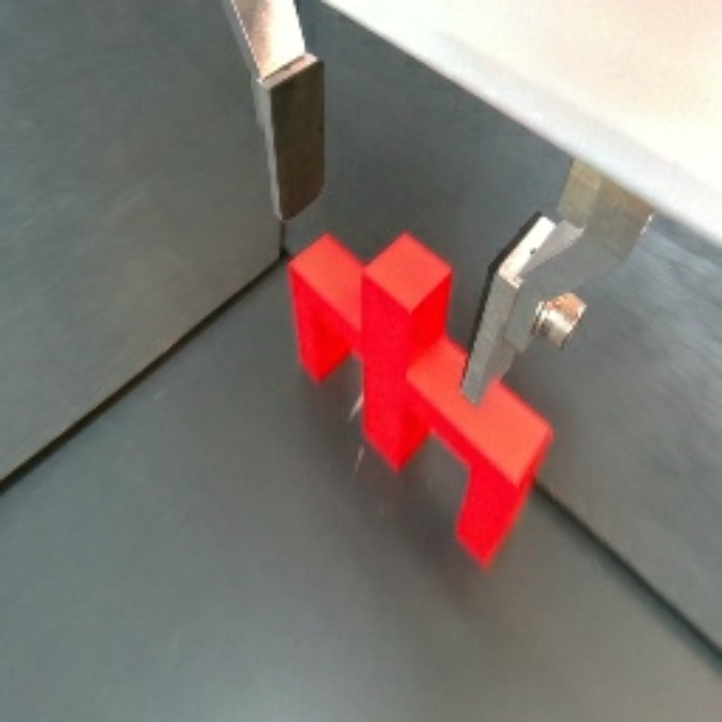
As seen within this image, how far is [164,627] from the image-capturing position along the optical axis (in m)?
0.226

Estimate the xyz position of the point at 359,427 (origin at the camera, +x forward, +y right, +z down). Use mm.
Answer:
(286, 5, 31)

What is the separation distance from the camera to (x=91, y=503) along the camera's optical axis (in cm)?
26.2

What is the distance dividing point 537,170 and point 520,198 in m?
0.015

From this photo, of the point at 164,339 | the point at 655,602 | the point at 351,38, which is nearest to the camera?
the point at 655,602

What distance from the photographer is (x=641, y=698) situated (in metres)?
0.206

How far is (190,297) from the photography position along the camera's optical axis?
321 mm

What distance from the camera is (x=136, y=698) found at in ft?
0.689

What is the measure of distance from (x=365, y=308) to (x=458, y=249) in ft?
0.321

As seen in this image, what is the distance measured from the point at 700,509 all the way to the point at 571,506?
2.27 inches

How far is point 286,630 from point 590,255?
19.6 centimetres

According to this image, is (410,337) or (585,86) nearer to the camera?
(585,86)

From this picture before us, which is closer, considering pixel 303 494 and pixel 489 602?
pixel 489 602

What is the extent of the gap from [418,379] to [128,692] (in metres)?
0.181

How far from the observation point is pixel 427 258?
209mm

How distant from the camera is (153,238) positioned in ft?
1.011

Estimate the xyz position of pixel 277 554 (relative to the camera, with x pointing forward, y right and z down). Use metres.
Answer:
(0.245, -0.041, 0.079)

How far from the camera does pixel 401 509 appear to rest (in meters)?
0.257

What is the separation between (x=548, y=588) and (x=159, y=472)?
23.0 cm

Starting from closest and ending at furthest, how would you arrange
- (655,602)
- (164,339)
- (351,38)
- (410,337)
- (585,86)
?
(585,86), (410,337), (655,602), (164,339), (351,38)

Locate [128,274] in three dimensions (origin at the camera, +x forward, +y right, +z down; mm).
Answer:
(299, -153, -46)

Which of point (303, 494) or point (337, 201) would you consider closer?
point (303, 494)

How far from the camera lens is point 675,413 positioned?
0.723 feet
